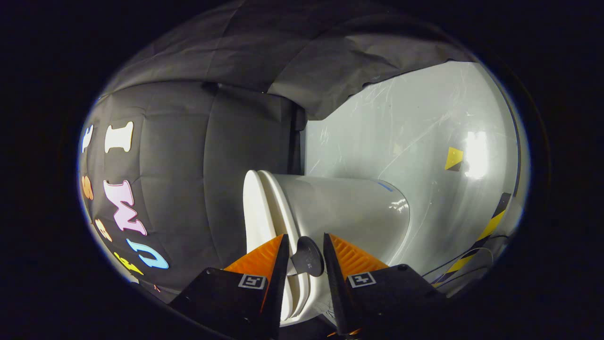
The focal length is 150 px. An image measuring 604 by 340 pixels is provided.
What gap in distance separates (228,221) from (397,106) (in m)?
0.843

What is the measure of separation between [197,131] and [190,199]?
1.147 feet

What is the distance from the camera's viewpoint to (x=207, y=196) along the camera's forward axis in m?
0.594

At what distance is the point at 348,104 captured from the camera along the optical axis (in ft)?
1.513

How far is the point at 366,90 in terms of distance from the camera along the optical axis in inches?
14.84

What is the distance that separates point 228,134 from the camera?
1.968ft

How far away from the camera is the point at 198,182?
1.840ft

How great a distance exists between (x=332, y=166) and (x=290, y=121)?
418mm

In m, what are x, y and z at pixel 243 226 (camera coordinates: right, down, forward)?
(-0.326, 0.301, 0.718)

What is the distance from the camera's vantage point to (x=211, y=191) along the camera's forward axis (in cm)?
60.1

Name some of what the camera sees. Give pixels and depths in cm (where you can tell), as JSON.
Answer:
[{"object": "pale glossy floor", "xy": [424, 141], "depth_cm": 23.0}, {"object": "small dark round handle", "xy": [307, 257]}, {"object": "white toilet", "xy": [349, 212]}, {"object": "seat", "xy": [279, 203]}, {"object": "yellow-and-black marker", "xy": [454, 159]}]

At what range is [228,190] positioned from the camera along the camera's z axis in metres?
0.644

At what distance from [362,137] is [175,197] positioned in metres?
0.789

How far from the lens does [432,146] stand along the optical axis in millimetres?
215

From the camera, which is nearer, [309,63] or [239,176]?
[309,63]

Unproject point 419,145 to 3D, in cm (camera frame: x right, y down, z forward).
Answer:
(22.4, -7.0, 24.2)

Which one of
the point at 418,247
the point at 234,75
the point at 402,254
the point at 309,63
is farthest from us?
the point at 234,75

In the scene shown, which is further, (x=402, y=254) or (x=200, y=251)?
(x=200, y=251)
